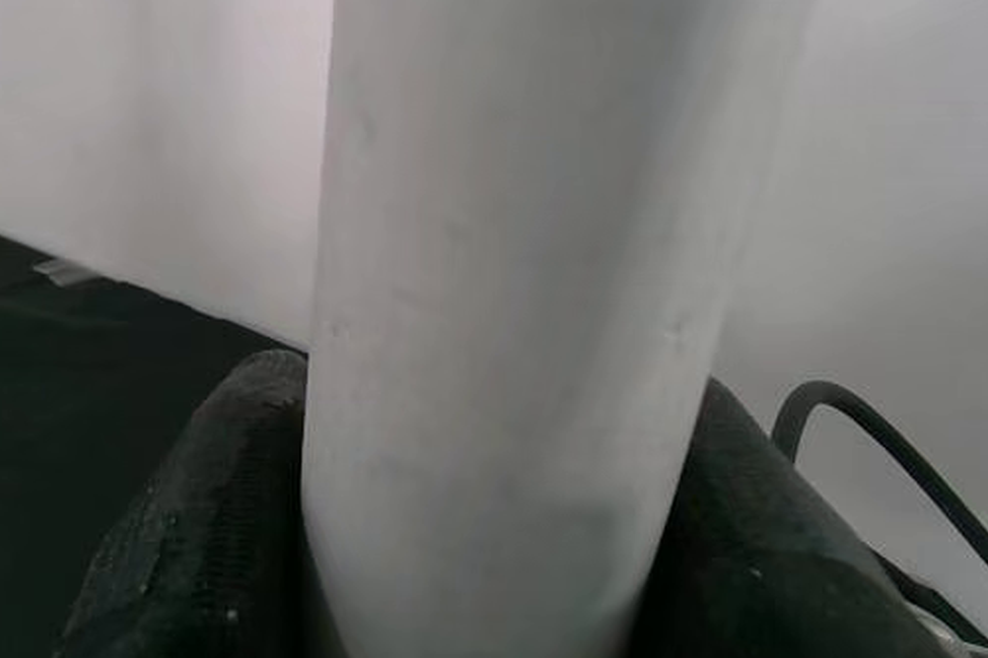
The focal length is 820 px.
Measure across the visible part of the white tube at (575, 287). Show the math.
Actual span ≈ 3.0 cm
Opposite edges: (319, 270), (725, 298)
Span in pixels = √((725 − 319)² + (298 − 270)²) = 407 px
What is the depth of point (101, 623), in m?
0.058
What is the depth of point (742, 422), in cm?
7.2
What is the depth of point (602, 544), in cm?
6.1
